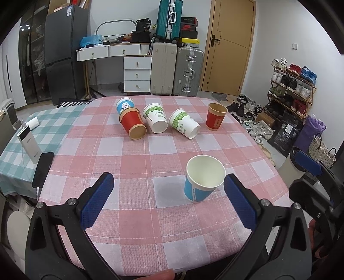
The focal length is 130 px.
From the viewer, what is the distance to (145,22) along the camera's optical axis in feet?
3.89

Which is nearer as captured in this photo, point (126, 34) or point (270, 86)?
point (126, 34)

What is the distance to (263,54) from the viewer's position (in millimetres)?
1665

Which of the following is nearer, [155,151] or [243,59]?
[155,151]

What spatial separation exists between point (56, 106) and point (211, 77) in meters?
2.74

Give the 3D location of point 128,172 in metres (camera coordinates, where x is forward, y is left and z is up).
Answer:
(0.308, 0.099, -0.090)

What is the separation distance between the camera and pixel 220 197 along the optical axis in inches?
10.76

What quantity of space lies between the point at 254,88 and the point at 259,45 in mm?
969

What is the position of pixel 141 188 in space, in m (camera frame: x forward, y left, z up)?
(0.276, 0.061, -0.119)

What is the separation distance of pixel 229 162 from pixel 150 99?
19.09 inches

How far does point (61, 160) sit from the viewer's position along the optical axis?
292mm

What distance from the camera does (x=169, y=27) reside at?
1263 mm

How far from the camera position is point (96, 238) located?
16.6cm

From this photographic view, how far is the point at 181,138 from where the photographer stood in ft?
1.42

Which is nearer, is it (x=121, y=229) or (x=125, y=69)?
(x=121, y=229)

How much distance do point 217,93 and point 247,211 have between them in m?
2.67

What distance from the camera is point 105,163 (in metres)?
0.32
